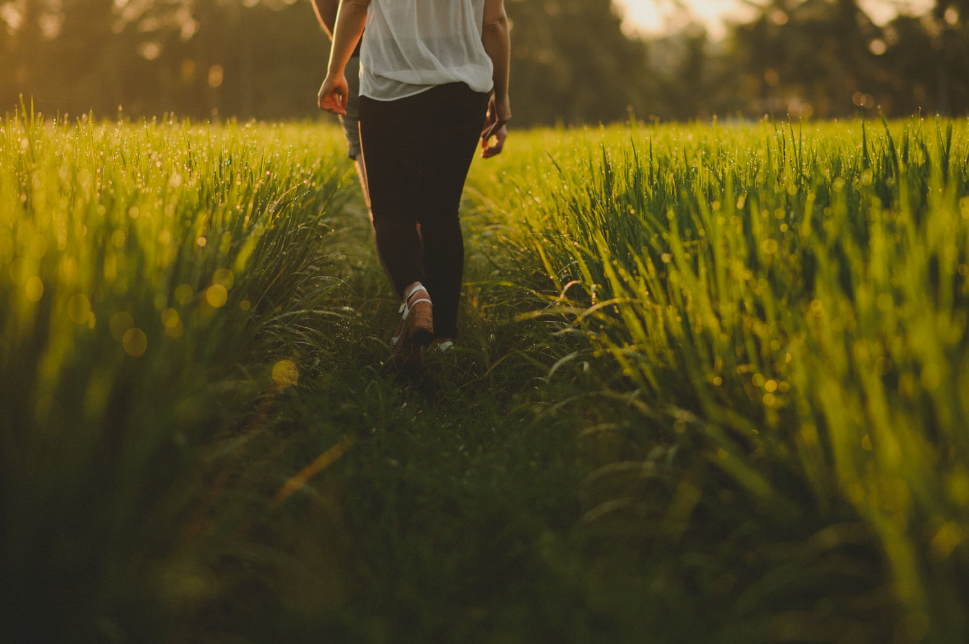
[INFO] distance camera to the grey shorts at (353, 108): 300.6 cm.
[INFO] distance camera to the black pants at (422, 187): 244.3 cm.
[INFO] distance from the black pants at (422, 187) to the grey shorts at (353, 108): 73.6 cm.
